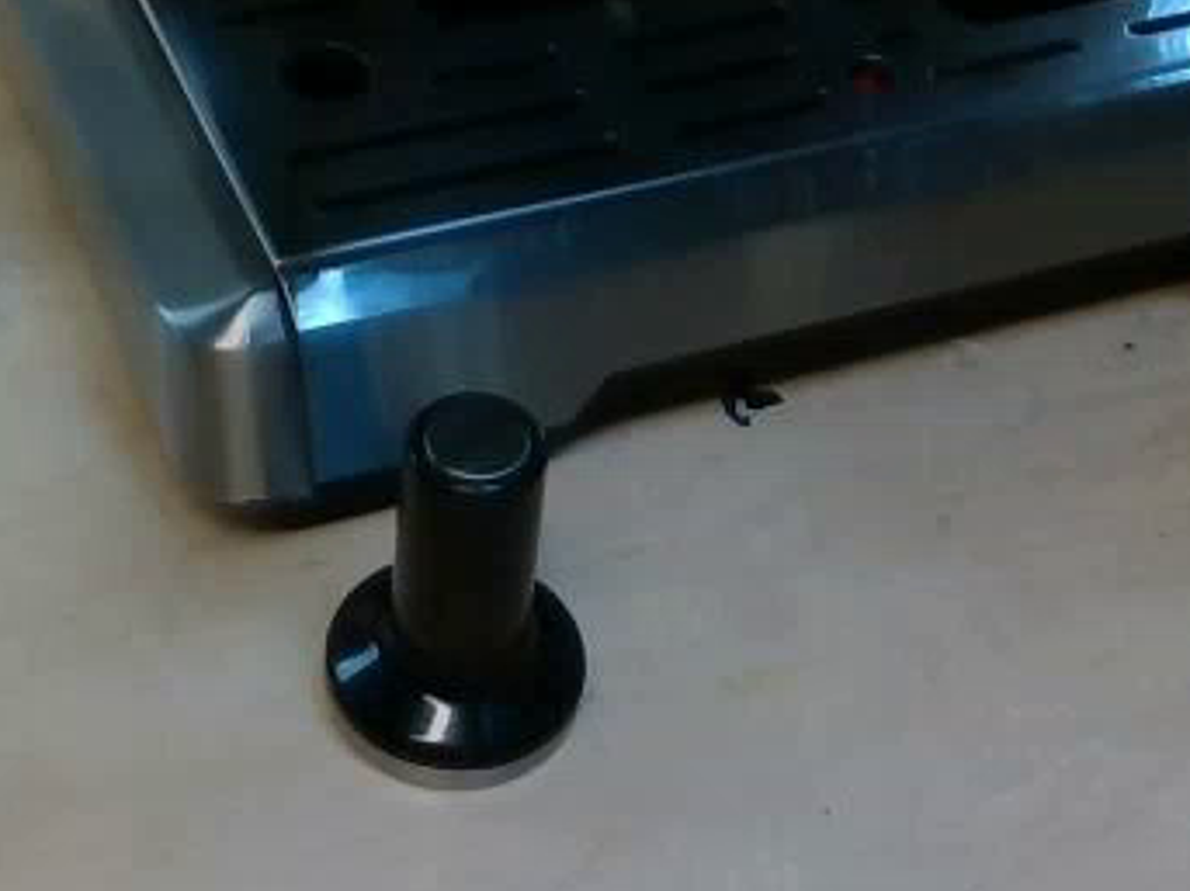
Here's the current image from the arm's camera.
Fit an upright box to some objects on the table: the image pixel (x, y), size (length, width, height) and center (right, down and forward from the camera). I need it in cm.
1. black coffee tamper: [452, 663], [4.7, 3.5, 6.9], [-2.4, 2.8, 37.0] cm

